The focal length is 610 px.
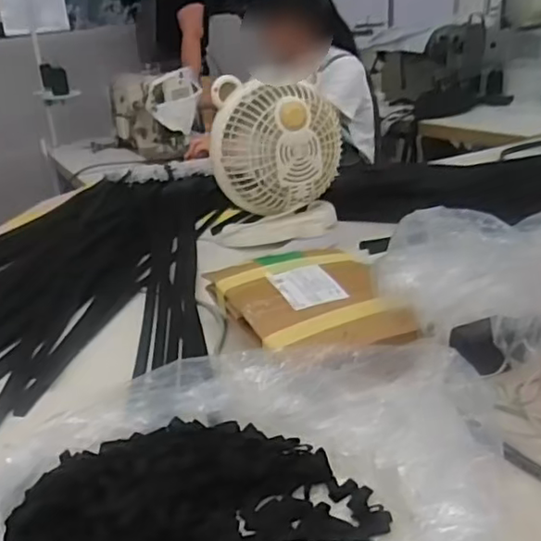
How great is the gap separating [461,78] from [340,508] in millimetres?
2036

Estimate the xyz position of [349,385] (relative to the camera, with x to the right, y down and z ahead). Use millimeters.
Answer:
(73, 107, 562)

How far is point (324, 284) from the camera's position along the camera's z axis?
73.3 centimetres

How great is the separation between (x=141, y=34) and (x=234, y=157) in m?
2.004

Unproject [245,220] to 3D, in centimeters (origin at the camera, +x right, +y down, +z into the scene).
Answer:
(-4.8, -9.0, 112.2)

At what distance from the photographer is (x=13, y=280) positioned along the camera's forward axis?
0.964 metres

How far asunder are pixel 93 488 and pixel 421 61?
7.212 feet

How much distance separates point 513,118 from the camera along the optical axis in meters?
1.935

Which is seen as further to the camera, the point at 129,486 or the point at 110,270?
the point at 110,270

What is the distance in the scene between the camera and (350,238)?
1058 millimetres

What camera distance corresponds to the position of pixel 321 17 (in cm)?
195.2

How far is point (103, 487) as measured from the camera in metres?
0.470

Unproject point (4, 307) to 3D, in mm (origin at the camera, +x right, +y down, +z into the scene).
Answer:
(-401, 54, 881)

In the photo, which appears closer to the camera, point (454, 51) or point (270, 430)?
point (270, 430)

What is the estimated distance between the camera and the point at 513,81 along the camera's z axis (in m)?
2.317

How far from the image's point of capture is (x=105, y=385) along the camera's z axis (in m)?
0.681

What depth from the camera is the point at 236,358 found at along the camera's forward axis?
1.883 feet

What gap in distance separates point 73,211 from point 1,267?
10.54 inches

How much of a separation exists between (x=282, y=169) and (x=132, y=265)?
28.8cm

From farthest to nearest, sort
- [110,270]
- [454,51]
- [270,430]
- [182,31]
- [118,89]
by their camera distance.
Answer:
[182,31]
[454,51]
[118,89]
[110,270]
[270,430]

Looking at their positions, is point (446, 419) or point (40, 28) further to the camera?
point (40, 28)

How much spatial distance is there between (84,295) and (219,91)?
39.8 cm

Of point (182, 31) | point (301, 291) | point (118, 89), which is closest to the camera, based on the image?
point (301, 291)
